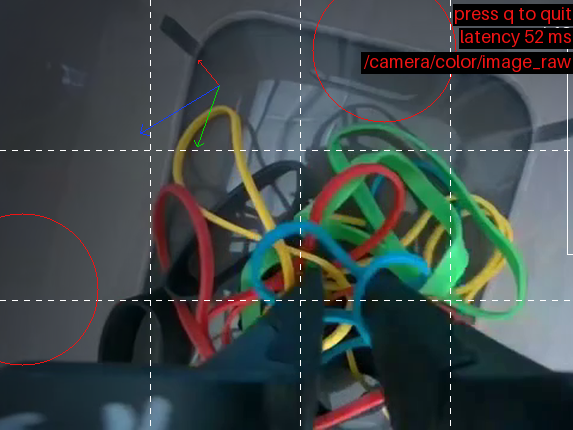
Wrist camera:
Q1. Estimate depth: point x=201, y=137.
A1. 140 mm.

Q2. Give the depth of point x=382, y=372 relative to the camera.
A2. 87 mm.

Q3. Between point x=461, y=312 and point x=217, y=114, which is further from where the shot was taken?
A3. Point x=217, y=114.

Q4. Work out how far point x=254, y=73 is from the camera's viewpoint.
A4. 136 mm.

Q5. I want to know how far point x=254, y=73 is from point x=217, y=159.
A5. 33 mm.

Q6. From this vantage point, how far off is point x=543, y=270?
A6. 131 mm.

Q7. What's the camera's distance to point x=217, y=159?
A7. 140 mm.

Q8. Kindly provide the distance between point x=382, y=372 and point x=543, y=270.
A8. 82 mm.

